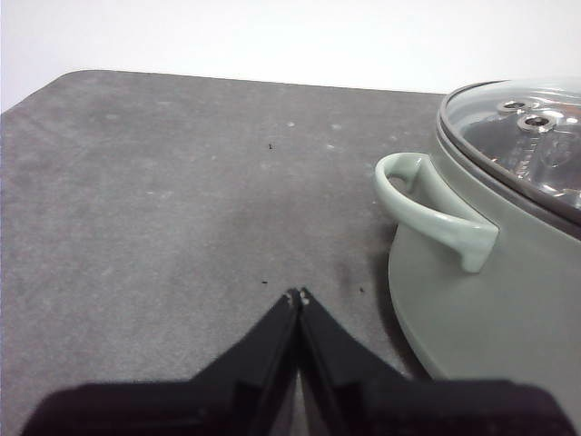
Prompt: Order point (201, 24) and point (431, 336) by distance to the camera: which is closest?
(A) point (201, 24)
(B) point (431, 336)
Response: B

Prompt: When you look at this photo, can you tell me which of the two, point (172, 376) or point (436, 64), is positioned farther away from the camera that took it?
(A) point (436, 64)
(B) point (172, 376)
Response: A

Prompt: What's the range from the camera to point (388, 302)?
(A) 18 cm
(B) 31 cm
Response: B

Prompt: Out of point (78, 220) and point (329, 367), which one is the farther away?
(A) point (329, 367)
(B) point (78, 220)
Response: B

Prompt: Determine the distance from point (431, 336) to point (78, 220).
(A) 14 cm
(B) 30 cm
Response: B

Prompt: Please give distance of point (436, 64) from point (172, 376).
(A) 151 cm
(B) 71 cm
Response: B

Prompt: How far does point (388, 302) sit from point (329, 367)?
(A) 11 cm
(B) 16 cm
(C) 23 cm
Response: C

